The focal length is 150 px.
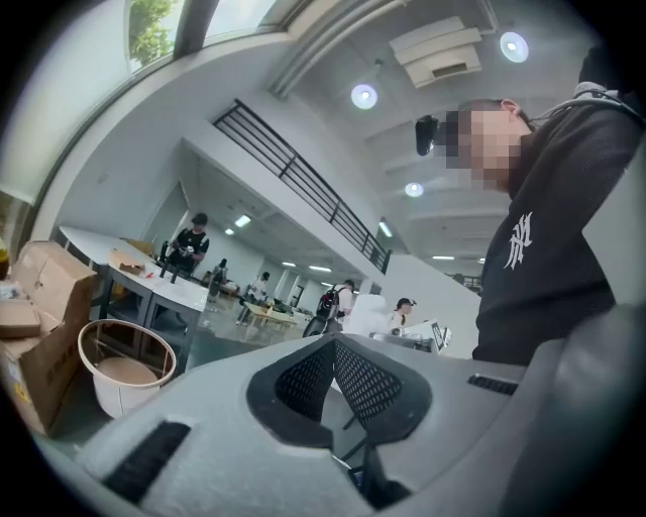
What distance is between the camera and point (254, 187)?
233.4cm

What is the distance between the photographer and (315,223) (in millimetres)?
3210

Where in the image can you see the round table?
(127,368)

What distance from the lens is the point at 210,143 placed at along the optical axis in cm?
173.9

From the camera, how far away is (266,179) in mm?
2449

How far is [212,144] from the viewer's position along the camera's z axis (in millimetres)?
1766
